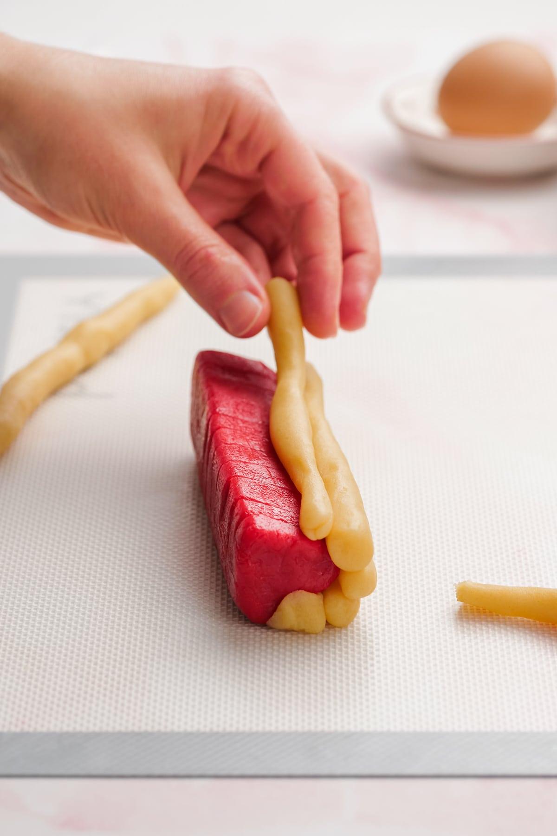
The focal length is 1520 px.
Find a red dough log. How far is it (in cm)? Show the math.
Location: (249, 486)
Opposite edges: (214, 351), (279, 602)
Span in pixels = sqrt((279 - 214)**2 + (602 - 351)**2) = 259 px
True span ~ 8.6 cm
Depth = focal length * true span / span in pixels = 1520 * 8.6 / 259 = 50.5 cm
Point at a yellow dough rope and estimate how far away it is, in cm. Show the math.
Location: (294, 409)
Opposite edges: (276, 278), (314, 539)
Span in pixels = sqrt((314 - 276)**2 + (539 - 278)**2) = 264 px
True span ~ 9.1 cm
Depth = focal length * true span / span in pixels = 1520 * 9.1 / 264 = 52.4 cm
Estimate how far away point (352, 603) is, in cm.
49.4
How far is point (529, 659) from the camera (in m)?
0.49
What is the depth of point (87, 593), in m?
0.51
